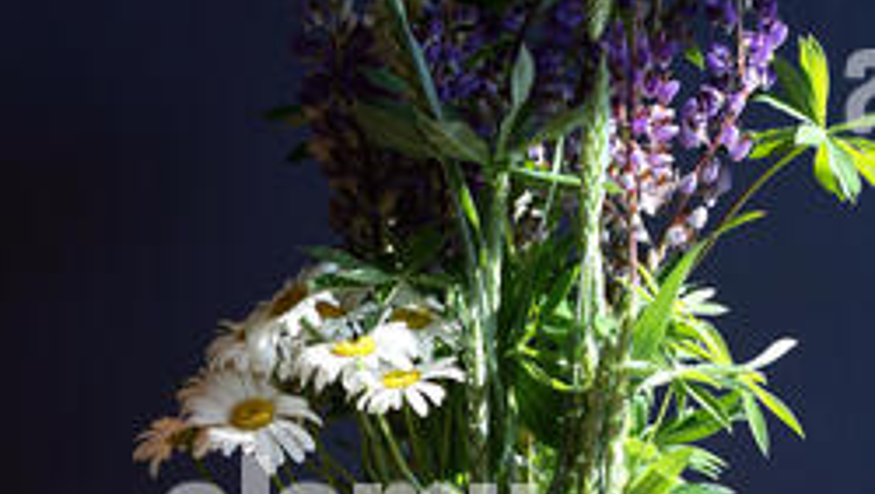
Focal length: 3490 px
[request] How long is the white daisy near (246, 418) physically?
[reply] Roughly 0.06 metres.
[request] How much distance separates the camera from the white daisy near (246, 418)?
[reply] Roughly 1.45 metres.
